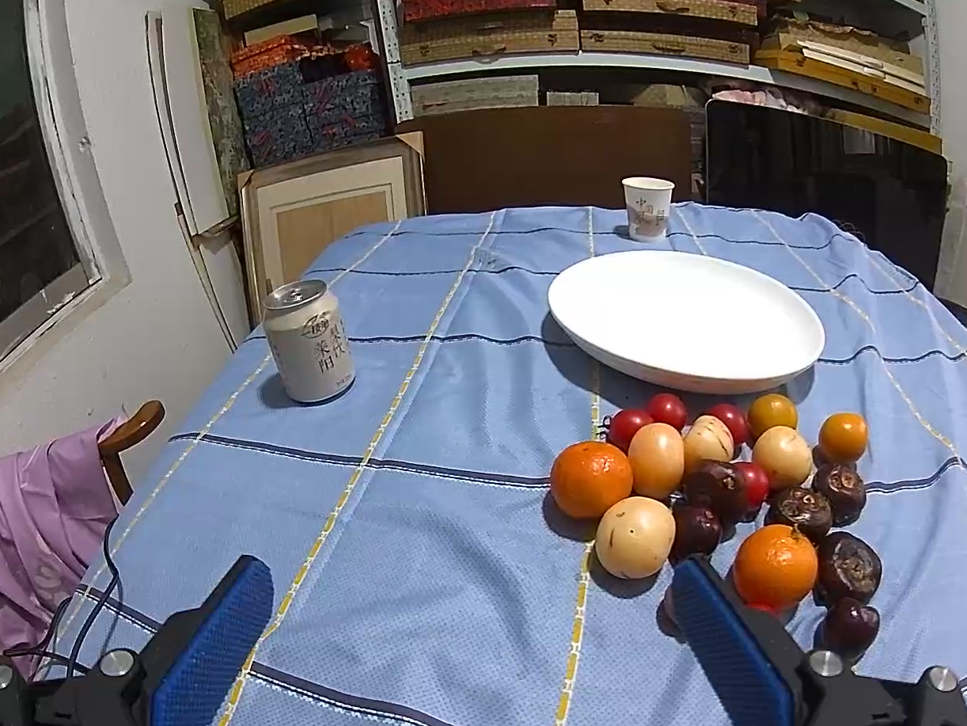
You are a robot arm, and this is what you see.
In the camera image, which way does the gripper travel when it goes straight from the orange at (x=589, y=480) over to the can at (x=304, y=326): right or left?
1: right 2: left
2
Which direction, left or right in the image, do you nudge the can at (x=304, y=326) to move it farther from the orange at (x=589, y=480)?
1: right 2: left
2
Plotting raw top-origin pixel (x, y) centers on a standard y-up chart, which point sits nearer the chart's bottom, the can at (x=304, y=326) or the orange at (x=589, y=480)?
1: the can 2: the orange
1
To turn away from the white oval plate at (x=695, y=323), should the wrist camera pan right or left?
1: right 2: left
2
